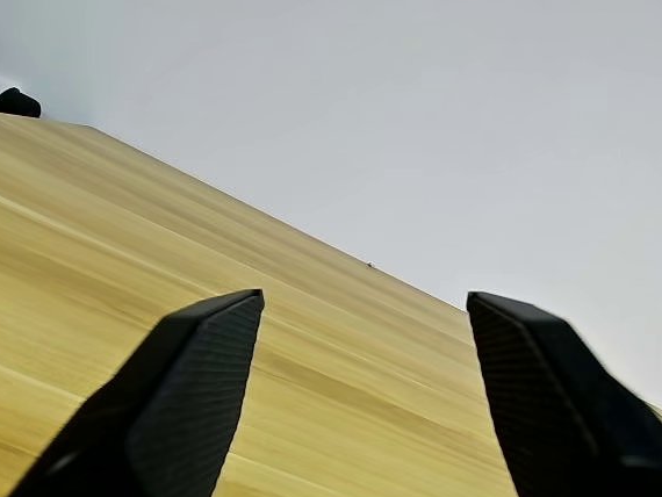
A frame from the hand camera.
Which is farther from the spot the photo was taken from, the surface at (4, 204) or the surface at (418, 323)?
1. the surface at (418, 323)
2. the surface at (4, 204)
1. the surface at (418, 323)
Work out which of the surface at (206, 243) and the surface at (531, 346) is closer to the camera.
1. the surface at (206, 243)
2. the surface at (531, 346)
2. the surface at (531, 346)
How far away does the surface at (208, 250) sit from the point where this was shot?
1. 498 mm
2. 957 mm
1. 498 mm
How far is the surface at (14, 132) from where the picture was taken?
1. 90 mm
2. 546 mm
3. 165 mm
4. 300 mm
2. 546 mm
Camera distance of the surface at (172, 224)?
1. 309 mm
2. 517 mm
2. 517 mm
